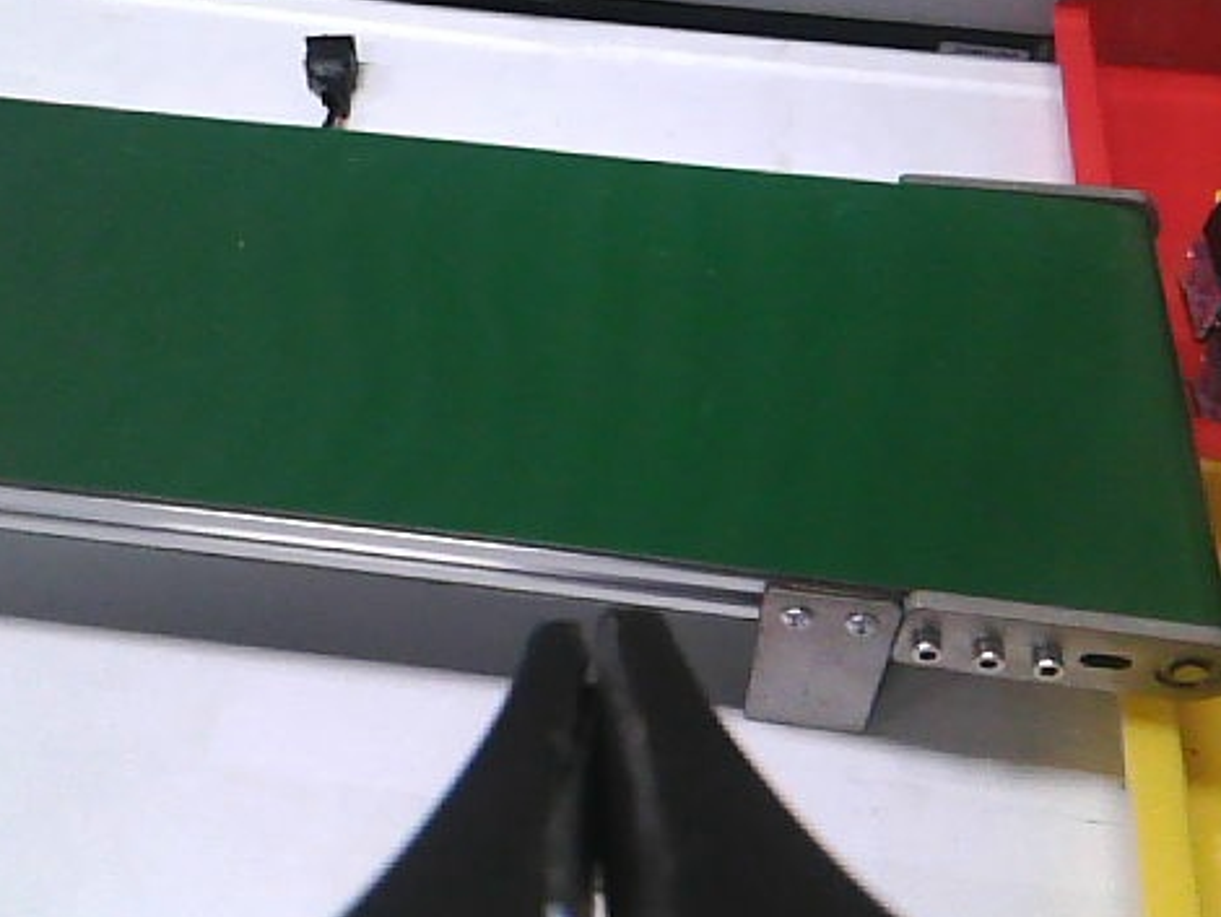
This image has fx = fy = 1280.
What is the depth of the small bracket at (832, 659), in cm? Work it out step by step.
True span ≈ 3.4 cm
Endpoints: (753, 648), (887, 668)
Apparent span = sqrt((887 - 753)^2 + (668 - 648)^2) = 135 px
Depth = focal length * true span / apparent span = 1280 * 3.4 / 135 = 32.2 cm
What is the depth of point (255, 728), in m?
0.36
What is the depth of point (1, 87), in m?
0.55
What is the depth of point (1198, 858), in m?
0.33
